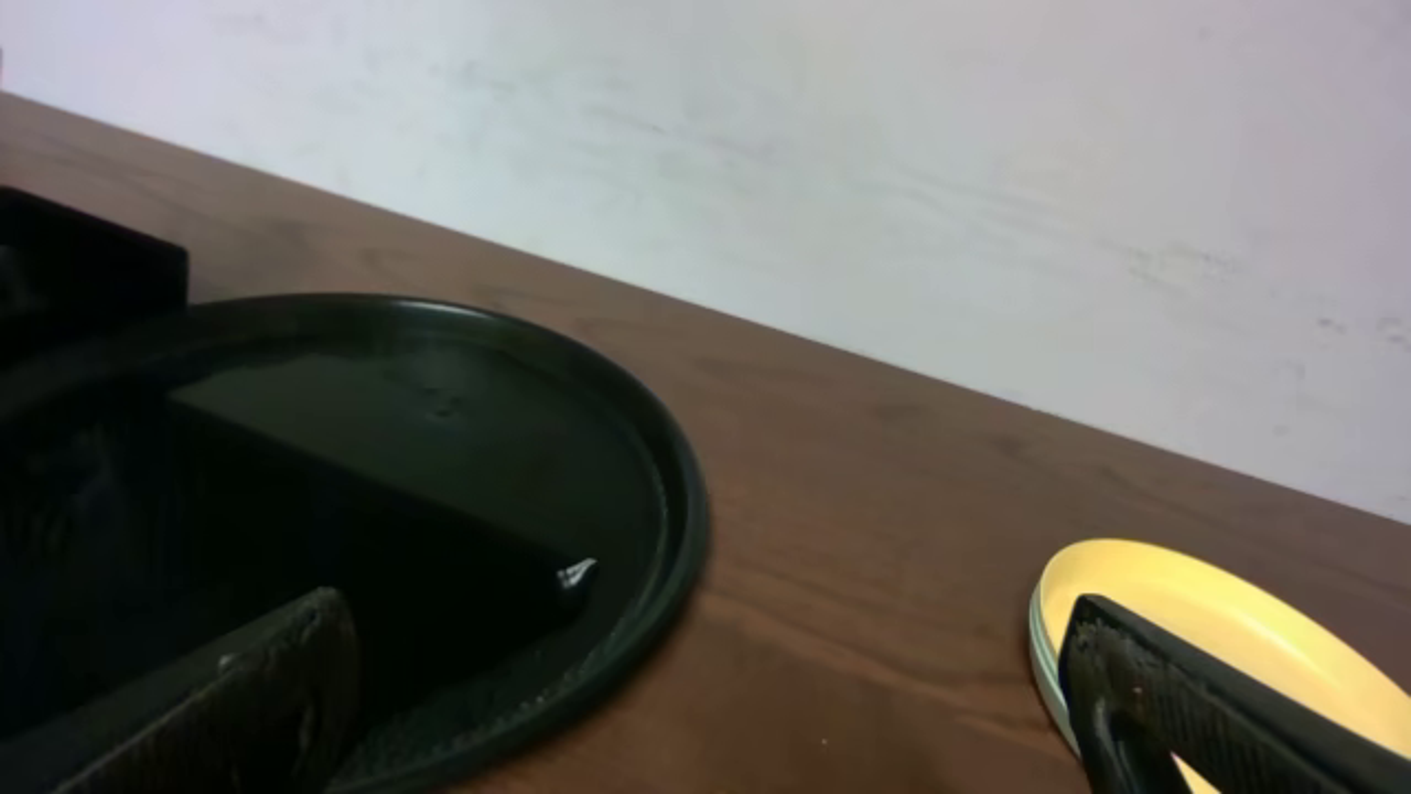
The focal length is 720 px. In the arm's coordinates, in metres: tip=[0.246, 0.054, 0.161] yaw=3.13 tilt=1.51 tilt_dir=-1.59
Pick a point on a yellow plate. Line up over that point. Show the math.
Yellow plate: pixel (1178, 592)
Where the gripper would land: below the picture
Offset right in the picture ~ 0.286 m
Offset up in the picture ~ 0.226 m
Picture right, in the arm's axes = (cos(yaw), sin(yaw)) = (cos(3.13), sin(3.13)) = (-1.000, 0.012)
Picture up, in the arm's axes = (-sin(yaw), cos(yaw)) = (-0.012, -1.000)
Move = offset right * picture right + offset up * picture up = 0.286 * (-1.000, 0.012) + 0.226 * (-0.012, -1.000) = (-0.289, -0.223) m
Goal = tip + move = (0.246, 0.054) + (-0.289, -0.223) = (-0.043, -0.169) m
Distance to move = sqrt((-0.289)**2 + (-0.223)**2) = 0.365 m
Already lined up (within 0.02 m)? 0.365 >= 0.02, so no
